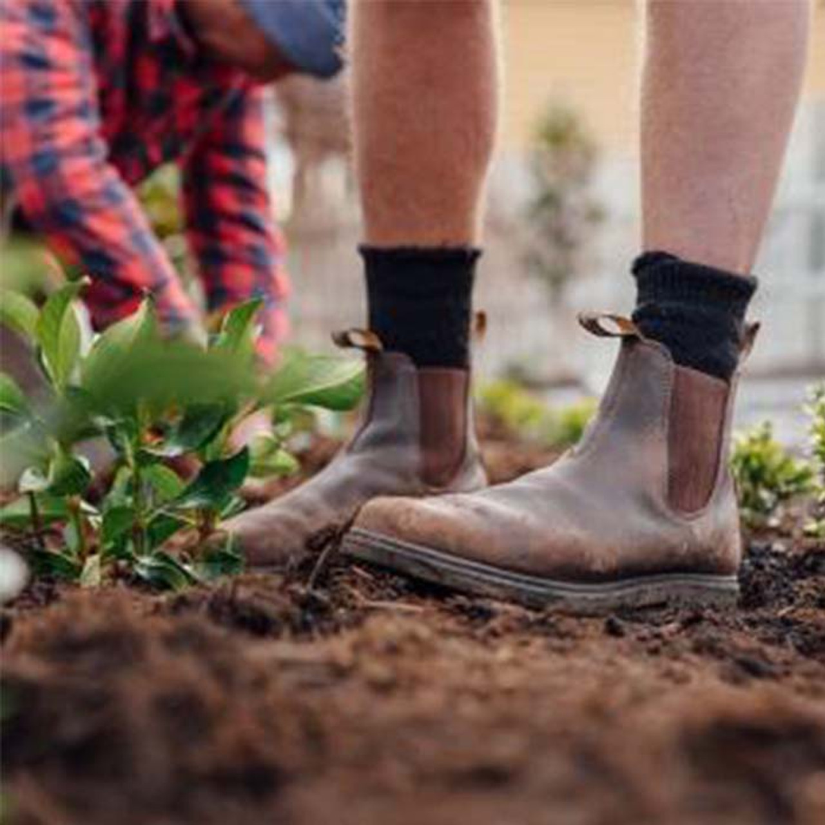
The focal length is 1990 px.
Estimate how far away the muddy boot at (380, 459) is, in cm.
250.6
